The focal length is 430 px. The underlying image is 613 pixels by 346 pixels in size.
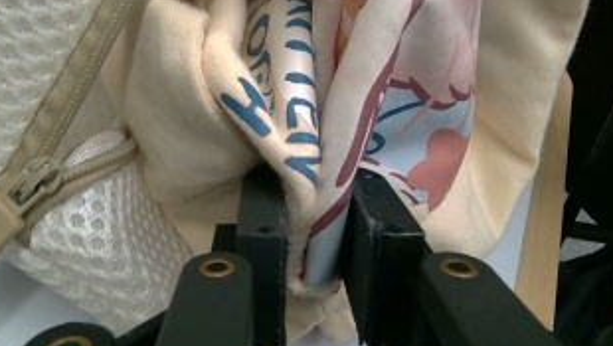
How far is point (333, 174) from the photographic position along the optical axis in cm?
8.6

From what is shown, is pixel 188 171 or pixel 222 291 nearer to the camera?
pixel 222 291

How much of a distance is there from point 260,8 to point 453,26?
42mm

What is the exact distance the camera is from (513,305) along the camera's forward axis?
0.063m

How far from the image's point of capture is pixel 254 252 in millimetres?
73

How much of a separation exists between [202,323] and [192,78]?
0.049 m

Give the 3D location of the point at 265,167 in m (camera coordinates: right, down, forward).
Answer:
(-0.009, -0.001, 0.096)

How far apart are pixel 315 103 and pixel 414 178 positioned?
1.39 inches

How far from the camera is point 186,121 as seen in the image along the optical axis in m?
0.088

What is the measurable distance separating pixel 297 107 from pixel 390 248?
3.2cm

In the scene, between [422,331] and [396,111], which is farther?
[396,111]

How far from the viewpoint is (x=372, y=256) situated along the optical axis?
0.076m

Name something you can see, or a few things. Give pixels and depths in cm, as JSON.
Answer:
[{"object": "printed cloth", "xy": [362, 78], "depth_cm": 8.4}]

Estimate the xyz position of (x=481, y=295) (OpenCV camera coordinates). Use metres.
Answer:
(0.025, 0.018, 0.064)

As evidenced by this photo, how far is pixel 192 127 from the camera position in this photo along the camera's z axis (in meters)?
0.088

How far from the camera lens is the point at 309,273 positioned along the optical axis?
0.091 m

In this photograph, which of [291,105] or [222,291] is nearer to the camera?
[222,291]

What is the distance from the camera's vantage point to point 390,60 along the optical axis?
3.37 inches
